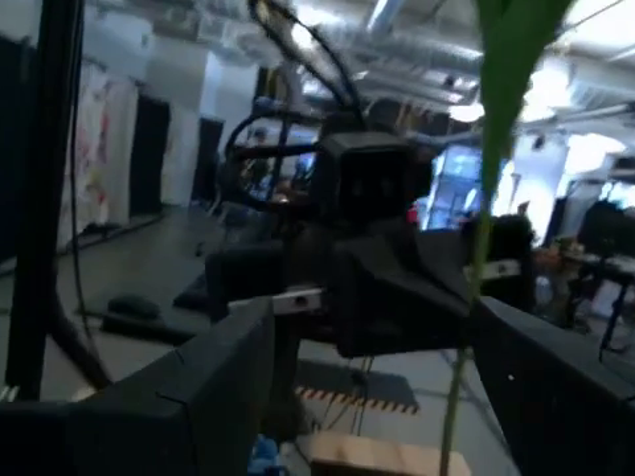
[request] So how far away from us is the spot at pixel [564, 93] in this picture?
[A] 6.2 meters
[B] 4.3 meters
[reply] B
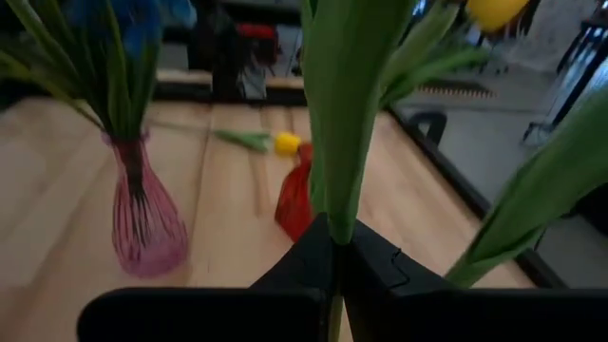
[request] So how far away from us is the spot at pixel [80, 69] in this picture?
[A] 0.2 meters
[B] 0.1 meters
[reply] A
